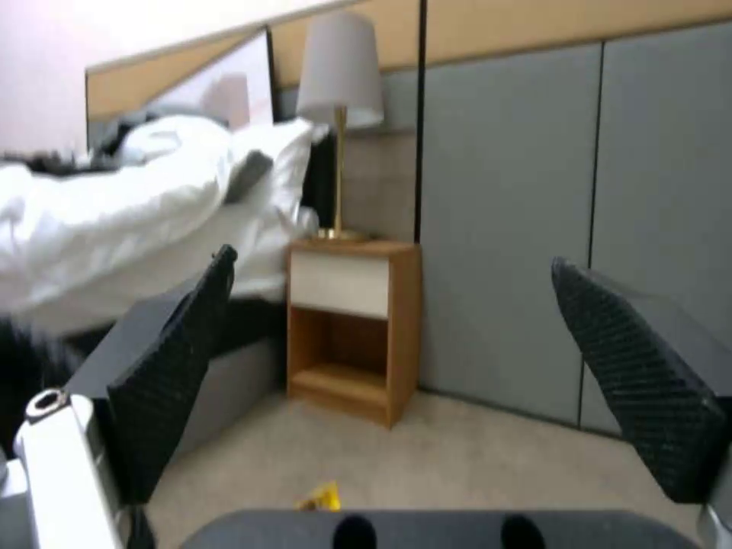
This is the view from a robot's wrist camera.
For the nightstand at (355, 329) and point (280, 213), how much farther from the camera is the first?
0.21m.

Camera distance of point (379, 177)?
1.38m.

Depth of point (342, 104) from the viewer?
1.15m.

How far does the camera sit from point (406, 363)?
1.26m.

